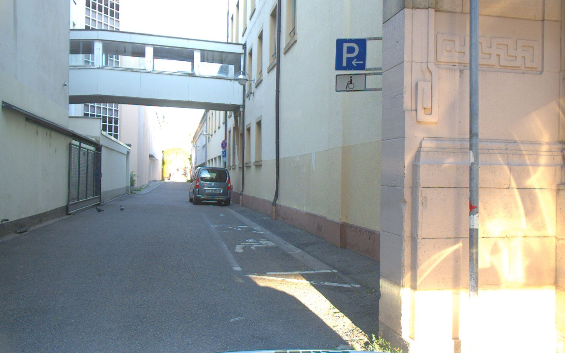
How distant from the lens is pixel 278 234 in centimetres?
1100

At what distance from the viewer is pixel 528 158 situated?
140 inches

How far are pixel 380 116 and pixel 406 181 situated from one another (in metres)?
3.80

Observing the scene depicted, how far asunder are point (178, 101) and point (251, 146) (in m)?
4.25

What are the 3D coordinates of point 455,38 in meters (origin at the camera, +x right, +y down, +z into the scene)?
(1.25, -0.95, 3.52)

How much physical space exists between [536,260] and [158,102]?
67.1ft

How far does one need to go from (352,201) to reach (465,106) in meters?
4.81

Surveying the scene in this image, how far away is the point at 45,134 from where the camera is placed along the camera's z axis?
1119 cm

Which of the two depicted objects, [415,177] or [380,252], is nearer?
[415,177]

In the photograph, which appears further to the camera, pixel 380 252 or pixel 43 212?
pixel 43 212

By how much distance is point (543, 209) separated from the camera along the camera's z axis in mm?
3569

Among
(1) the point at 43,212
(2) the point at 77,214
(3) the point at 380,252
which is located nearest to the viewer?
(3) the point at 380,252

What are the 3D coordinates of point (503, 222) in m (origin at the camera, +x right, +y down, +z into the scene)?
(1.58, 0.34, 3.48)

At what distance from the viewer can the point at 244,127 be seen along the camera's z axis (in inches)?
860

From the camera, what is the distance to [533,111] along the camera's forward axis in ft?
12.0

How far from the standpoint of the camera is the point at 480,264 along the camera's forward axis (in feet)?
10.6

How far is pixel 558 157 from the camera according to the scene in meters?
3.63

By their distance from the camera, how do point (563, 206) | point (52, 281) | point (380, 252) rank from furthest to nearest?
1. point (380, 252)
2. point (52, 281)
3. point (563, 206)

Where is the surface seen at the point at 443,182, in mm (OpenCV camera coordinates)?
(1113, 59, 3393)

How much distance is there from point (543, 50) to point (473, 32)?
2.08 feet

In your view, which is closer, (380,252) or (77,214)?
(380,252)

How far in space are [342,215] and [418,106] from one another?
5155mm

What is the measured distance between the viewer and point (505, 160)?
11.6 ft
